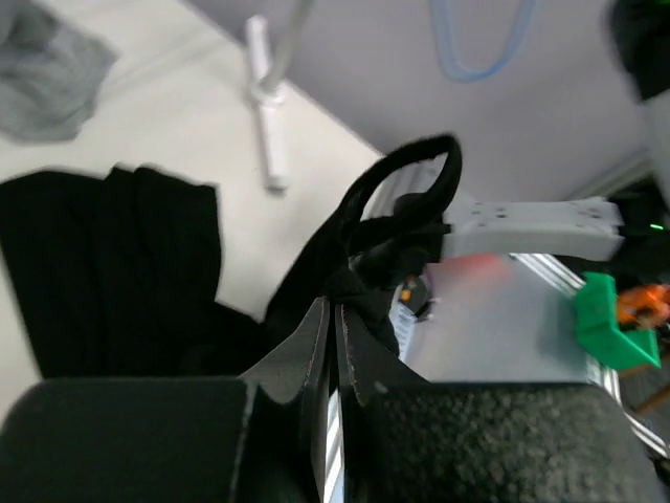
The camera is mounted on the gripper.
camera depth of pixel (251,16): 73.3 centimeters
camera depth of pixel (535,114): 68.0 centimeters
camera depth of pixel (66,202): 43.0 centimeters
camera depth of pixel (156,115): 55.2 centimeters
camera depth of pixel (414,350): 57.9 centimeters
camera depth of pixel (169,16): 66.1 centimeters
